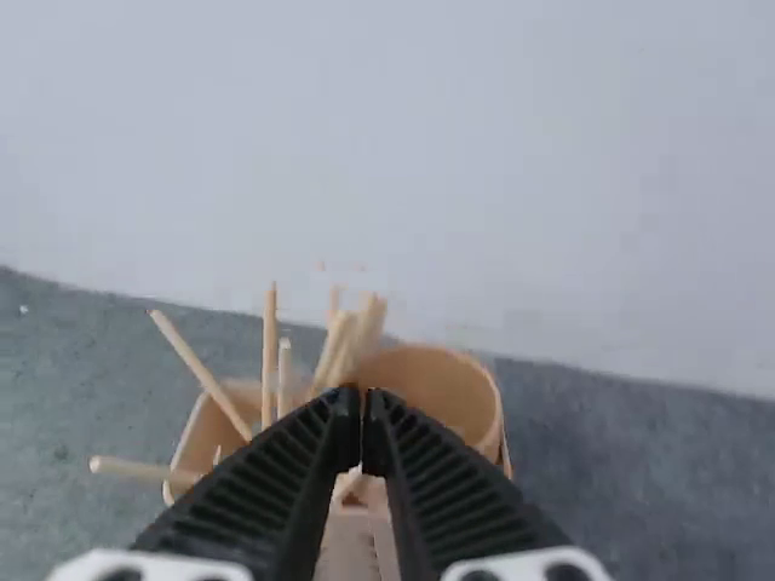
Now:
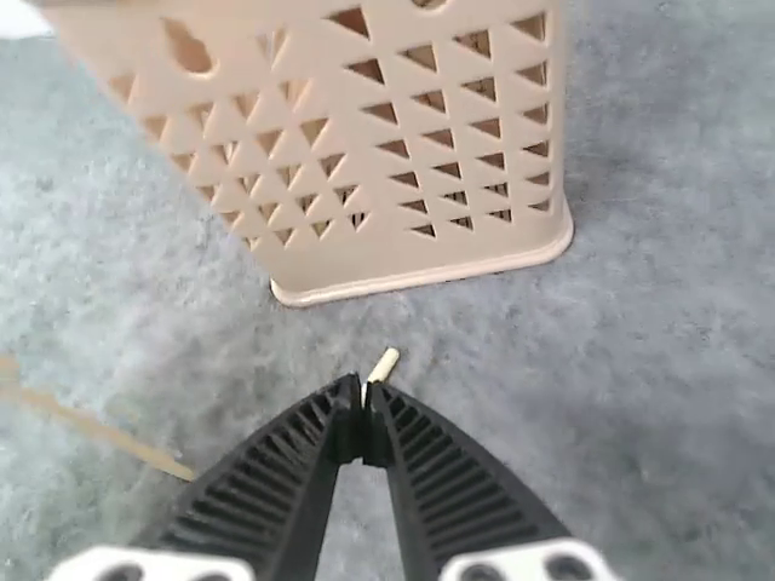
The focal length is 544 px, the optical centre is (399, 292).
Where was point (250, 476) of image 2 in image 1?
on the gripper
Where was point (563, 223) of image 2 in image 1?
out of view
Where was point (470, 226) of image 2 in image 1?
out of view
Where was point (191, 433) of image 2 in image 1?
out of view
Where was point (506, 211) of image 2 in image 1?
out of view
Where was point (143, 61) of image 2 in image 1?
hidden
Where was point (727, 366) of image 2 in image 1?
out of view
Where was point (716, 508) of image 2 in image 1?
out of view
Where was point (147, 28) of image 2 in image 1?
hidden
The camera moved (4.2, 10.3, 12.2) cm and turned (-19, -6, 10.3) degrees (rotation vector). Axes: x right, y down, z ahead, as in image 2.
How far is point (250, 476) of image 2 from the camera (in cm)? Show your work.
In image 1: it moves with the camera, so can't triangulate
Depth by eye ≈ 9.6 cm
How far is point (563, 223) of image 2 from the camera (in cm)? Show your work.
In image 1: out of view, so can't triangulate
Depth by eye ≈ 23.7 cm
